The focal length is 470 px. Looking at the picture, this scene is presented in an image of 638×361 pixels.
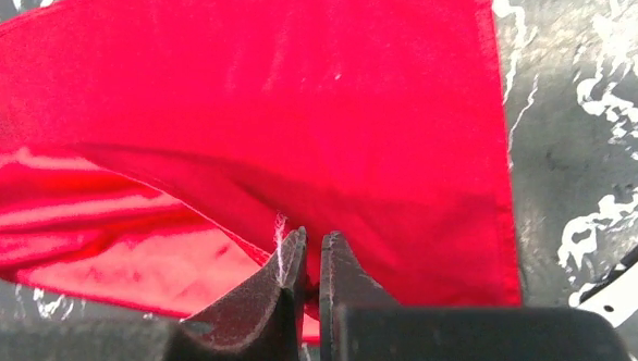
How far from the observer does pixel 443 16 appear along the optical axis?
0.242 metres

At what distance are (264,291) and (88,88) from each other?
1.163ft

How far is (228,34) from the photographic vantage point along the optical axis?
0.310 m

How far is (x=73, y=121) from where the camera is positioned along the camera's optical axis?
40.4 centimetres

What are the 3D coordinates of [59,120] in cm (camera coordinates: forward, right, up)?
(41.3, -22.3, 5.2)

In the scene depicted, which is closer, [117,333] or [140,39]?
[117,333]

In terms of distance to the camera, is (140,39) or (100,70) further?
(100,70)

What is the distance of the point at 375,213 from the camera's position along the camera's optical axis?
28.3 centimetres

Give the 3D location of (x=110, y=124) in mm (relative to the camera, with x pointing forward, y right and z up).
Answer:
(383, -166, 45)

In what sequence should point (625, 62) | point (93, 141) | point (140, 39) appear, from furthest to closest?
point (93, 141)
point (140, 39)
point (625, 62)

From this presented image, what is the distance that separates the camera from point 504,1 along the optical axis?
0.228m

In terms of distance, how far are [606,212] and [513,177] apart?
1.84 inches

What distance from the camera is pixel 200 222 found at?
33.4cm

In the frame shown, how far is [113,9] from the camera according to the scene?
0.356 metres

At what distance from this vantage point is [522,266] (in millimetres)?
248

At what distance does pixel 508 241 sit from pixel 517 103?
7.3 cm

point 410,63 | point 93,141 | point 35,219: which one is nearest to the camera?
point 410,63

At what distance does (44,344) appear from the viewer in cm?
3.3

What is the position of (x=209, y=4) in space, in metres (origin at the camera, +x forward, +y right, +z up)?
(0.312, -0.071, 0.115)

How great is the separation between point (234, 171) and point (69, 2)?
0.198 m

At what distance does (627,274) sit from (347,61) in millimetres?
183

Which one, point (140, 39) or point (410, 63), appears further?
point (140, 39)

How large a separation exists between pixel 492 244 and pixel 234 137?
179 mm
